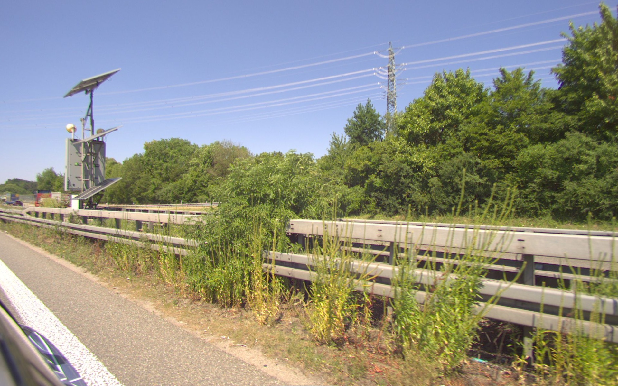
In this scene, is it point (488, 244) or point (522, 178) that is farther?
point (522, 178)

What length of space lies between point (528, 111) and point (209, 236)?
79.5 feet

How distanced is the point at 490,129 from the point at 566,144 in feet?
18.0

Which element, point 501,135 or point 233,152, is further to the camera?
point 233,152

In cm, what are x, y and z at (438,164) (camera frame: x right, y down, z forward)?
(1077, -215, 2579)

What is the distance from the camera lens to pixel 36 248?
398 inches

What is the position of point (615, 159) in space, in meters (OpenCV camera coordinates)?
(17.81, -1.84, 18.39)

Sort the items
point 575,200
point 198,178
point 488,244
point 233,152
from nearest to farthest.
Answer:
1. point 488,244
2. point 575,200
3. point 233,152
4. point 198,178

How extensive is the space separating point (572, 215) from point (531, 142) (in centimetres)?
530

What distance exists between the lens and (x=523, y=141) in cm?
2291

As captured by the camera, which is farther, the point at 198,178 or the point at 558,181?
the point at 198,178

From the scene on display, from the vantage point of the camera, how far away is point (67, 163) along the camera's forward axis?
1277 cm

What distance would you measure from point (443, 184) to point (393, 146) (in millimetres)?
5586

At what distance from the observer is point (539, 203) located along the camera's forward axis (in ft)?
68.9

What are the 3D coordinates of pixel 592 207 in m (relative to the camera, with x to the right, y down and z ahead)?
(17.20, 0.94, 19.14)

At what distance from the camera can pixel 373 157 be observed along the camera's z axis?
1246 inches

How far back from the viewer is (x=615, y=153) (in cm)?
1869

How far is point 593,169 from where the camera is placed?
760 inches

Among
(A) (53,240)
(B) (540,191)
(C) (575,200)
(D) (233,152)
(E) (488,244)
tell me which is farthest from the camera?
(D) (233,152)

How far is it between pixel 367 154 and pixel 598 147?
15.8m

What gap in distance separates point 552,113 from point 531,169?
4.55 metres

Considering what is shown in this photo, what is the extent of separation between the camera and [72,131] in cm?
1280

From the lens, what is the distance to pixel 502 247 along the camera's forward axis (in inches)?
111
